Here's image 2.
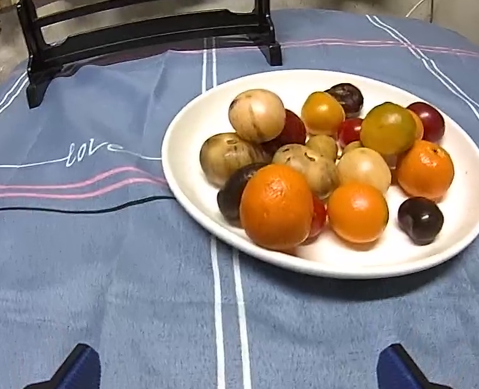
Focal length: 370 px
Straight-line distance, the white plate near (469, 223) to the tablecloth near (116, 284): 23.4 centimetres.
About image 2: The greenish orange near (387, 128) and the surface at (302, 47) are 32.4 centimetres apart.
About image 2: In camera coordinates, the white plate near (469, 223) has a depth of 21.0 centimetres.
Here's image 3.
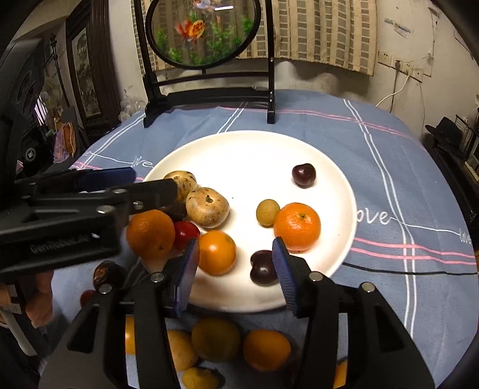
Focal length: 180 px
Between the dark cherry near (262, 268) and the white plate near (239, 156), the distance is 18.4 centimetres.
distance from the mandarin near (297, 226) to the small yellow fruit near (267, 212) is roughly 3.9 centimetres
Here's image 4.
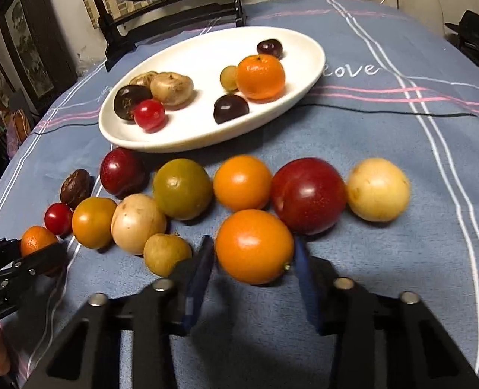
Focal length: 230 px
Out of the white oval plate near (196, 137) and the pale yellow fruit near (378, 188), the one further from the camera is the white oval plate.
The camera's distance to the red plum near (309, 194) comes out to 10.4 centimetres.
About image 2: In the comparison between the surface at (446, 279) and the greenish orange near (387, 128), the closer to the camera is the surface at (446, 279).
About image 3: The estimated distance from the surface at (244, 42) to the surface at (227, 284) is 46.2 centimetres.
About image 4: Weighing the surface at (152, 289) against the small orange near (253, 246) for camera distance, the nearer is the surface at (152, 289).
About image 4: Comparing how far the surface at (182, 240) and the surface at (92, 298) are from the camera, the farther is the surface at (182, 240).
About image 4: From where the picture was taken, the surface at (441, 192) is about 11.5 centimetres away.
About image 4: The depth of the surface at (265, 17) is 38.6 centimetres.
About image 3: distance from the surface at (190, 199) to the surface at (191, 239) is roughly 7.9 centimetres
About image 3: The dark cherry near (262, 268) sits 13.9 centimetres from the camera.
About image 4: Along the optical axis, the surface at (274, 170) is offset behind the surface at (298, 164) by 4.2 centimetres.
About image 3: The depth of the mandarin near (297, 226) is 15.1 centimetres.
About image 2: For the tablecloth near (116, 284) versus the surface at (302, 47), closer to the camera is the tablecloth near (116, 284).
